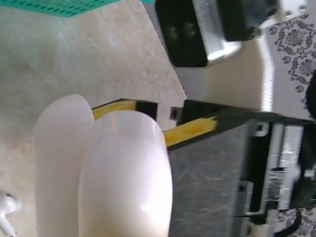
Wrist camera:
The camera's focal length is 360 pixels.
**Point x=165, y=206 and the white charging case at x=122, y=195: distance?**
11 millimeters

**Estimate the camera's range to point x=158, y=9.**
204 millimeters

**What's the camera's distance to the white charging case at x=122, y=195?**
71 millimeters

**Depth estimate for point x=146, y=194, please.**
73 millimeters

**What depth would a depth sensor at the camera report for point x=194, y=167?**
129 millimeters

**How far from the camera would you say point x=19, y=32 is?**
357 millimeters

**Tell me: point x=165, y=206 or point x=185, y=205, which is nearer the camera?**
point x=165, y=206

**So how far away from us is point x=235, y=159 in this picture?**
137 millimeters

